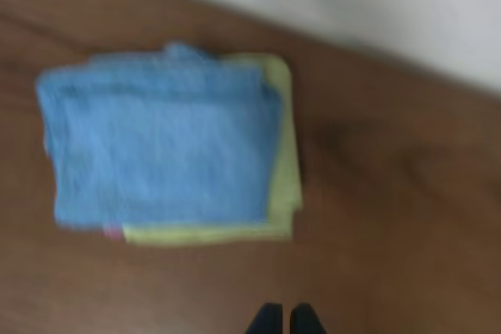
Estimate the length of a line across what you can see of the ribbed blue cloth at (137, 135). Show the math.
Physical size ~ 17.5 cm
Opposite edges: (45, 138), (278, 132)
Size in pixels = sqrt((278 - 45)**2 + (138 - 132)**2) = 233 px
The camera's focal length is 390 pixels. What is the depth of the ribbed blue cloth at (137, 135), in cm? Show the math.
Depth = focal length * physical size / size in pixels = 390 * 17.5 / 233 = 29.3 cm
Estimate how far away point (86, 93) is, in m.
0.283
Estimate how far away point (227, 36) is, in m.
0.397
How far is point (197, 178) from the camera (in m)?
0.285
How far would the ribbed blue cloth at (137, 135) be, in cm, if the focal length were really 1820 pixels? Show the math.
Depth = focal length * physical size / size in pixels = 1820 * 17.5 / 233 = 136.7 cm
